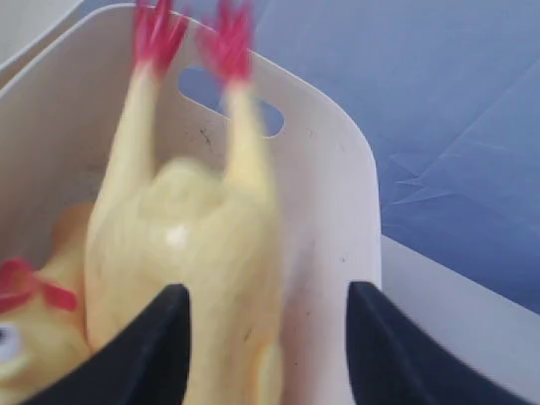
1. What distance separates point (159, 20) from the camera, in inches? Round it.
11in
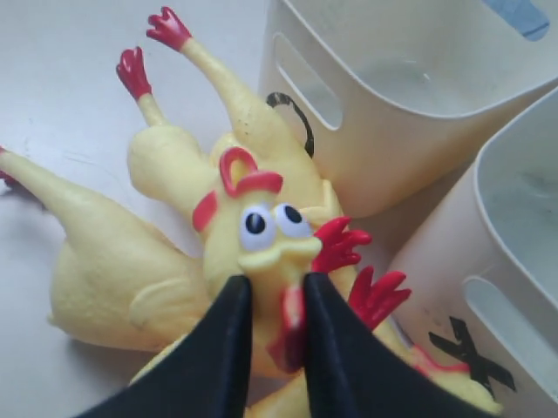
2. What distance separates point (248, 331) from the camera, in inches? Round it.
4in
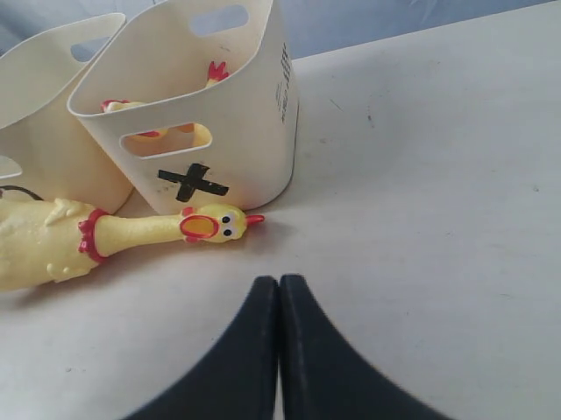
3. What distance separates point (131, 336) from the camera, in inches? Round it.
14in
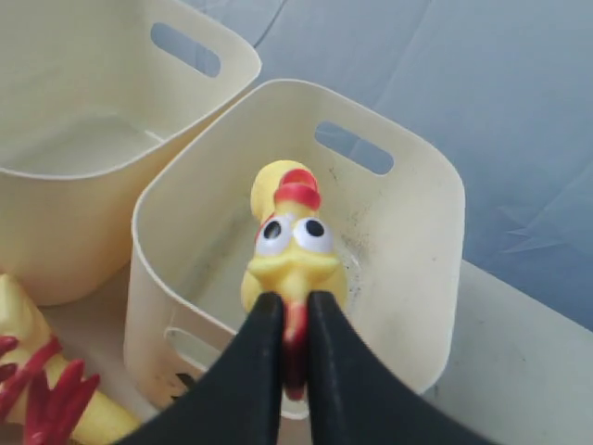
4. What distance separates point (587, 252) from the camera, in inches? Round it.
23in
